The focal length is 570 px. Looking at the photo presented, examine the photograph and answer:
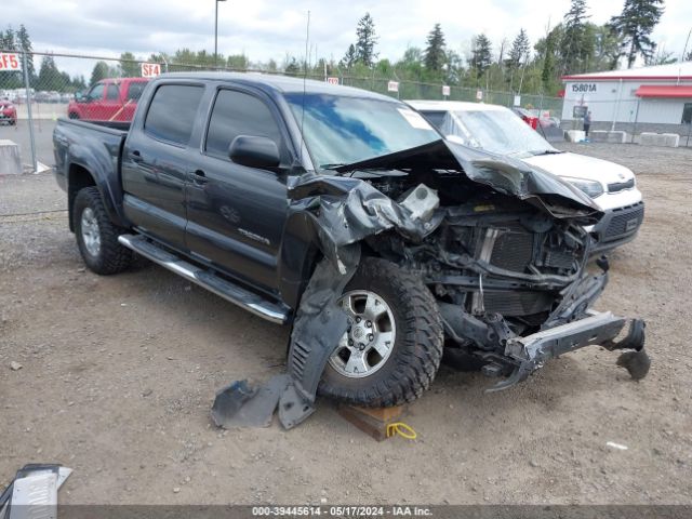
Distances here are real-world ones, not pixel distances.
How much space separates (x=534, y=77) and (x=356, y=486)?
58.7 m

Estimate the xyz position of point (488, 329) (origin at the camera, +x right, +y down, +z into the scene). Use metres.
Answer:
(0.80, 0.39, 3.24)

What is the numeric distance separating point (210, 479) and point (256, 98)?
252 cm

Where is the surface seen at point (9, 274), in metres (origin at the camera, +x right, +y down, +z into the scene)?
(-3.32, 0.14, 5.65)

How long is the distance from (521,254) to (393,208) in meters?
0.97

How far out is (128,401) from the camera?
3506mm

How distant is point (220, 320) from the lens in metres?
4.73

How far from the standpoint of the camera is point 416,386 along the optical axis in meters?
3.08

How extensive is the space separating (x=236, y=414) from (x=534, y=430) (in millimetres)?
1750

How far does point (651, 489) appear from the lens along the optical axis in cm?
290

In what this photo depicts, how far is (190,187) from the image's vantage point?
429 centimetres

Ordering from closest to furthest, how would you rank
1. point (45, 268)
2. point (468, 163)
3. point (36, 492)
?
point (36, 492) → point (468, 163) → point (45, 268)

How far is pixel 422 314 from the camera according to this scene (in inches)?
121

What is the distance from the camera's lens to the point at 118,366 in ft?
12.9

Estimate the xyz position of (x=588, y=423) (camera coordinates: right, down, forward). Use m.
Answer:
(1.47, 0.99, 3.47)

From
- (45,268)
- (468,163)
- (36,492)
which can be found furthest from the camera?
(45,268)

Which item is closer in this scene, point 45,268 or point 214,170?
point 214,170

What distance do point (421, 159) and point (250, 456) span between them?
1.96m

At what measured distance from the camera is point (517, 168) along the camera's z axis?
313 centimetres

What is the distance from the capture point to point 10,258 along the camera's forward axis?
6023 millimetres

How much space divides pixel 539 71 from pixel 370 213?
60.7 m

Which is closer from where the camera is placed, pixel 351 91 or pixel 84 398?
pixel 84 398

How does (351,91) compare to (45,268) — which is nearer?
(351,91)
